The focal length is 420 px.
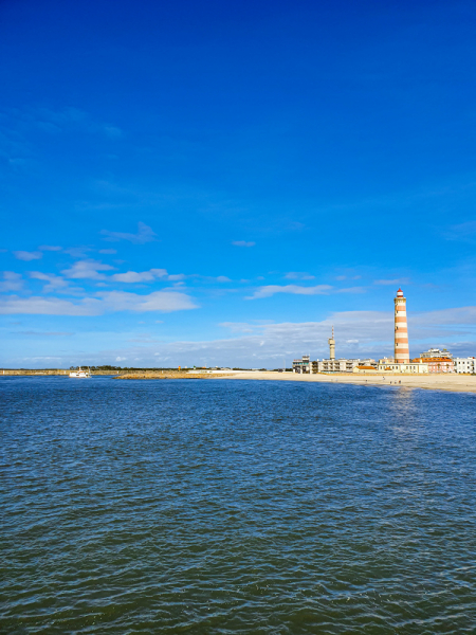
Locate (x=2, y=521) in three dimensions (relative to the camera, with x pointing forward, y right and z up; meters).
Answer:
(16.08, -9.04, -7.82)

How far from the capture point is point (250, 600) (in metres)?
11.1

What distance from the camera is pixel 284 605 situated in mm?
10852

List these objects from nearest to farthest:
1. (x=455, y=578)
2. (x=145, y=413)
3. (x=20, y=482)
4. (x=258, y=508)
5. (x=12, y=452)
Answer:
(x=455, y=578)
(x=258, y=508)
(x=20, y=482)
(x=12, y=452)
(x=145, y=413)

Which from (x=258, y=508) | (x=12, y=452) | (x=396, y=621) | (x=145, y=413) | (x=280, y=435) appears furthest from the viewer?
(x=145, y=413)

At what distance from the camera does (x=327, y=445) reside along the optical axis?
3083 centimetres

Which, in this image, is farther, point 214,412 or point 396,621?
point 214,412

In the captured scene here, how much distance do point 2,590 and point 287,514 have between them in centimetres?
998

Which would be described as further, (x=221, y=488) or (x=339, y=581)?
(x=221, y=488)

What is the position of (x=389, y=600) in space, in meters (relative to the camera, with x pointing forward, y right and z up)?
(11.09, 4.02, -7.49)

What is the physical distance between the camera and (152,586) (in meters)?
11.7

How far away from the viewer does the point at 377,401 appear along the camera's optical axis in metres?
69.6

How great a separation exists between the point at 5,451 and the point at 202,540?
19.9 meters

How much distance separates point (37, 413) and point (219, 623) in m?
48.8

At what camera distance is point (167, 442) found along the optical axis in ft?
104

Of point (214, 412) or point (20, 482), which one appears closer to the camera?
point (20, 482)

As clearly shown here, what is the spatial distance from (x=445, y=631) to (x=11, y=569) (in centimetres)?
1205

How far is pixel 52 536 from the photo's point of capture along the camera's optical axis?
586 inches

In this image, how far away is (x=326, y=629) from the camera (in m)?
9.94

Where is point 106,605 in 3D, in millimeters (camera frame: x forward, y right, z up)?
(10789, -3393, -7427)

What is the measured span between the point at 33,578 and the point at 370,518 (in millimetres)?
11948

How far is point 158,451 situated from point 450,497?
58.2ft

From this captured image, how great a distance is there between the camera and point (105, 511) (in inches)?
675
